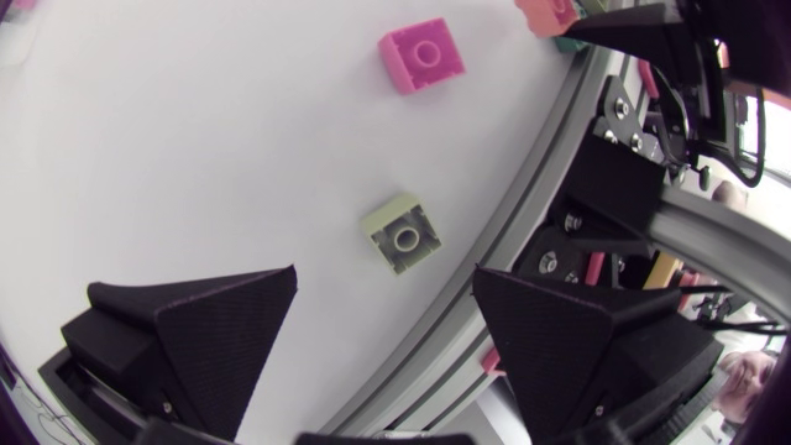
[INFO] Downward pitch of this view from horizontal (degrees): 63
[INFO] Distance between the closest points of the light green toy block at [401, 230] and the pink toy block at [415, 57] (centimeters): 5.0
